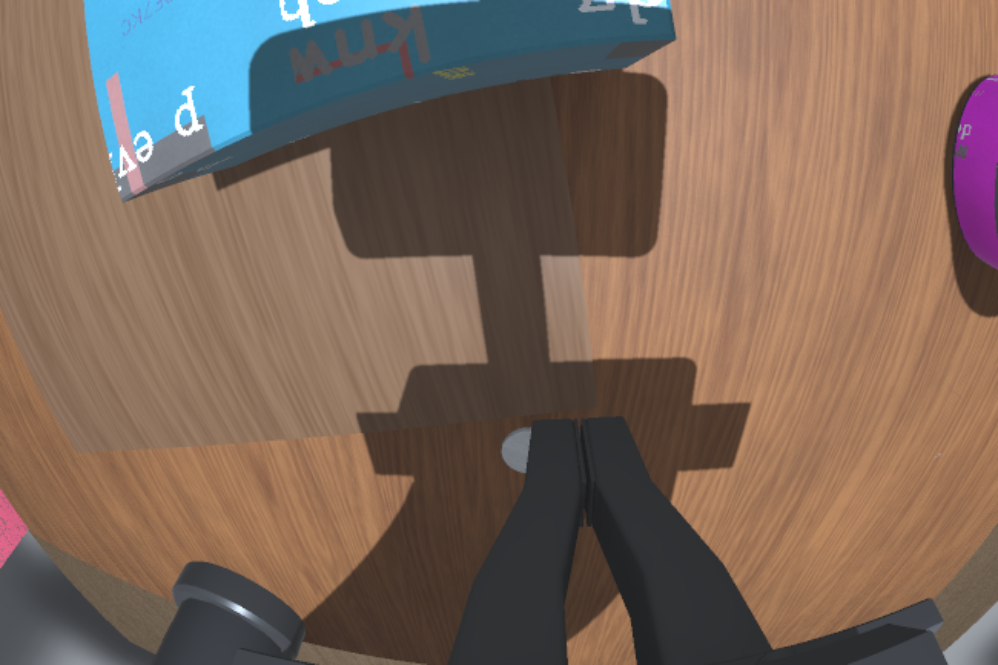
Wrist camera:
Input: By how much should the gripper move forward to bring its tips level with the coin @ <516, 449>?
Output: 1.0 inches.
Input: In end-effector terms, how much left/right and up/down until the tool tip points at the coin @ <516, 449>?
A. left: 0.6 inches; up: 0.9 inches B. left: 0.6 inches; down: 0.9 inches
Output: B
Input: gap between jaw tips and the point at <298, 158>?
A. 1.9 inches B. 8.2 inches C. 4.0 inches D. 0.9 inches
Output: C
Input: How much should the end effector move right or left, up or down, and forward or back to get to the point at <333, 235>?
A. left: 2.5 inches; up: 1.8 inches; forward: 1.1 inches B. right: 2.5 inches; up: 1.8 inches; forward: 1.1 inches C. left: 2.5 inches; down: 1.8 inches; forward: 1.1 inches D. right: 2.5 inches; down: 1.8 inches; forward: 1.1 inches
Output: A
